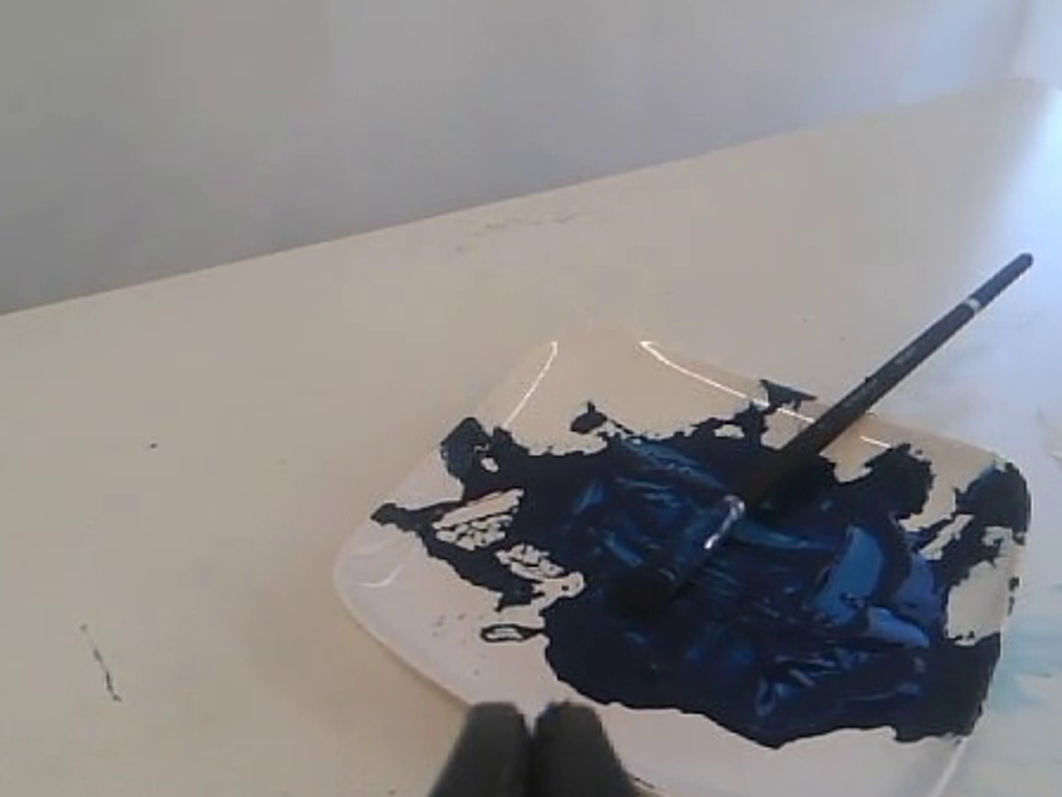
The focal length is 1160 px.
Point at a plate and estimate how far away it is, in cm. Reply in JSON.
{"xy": [807, 795], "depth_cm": 38.8}
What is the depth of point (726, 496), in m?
0.500
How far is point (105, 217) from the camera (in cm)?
63.0
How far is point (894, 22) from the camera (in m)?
0.845
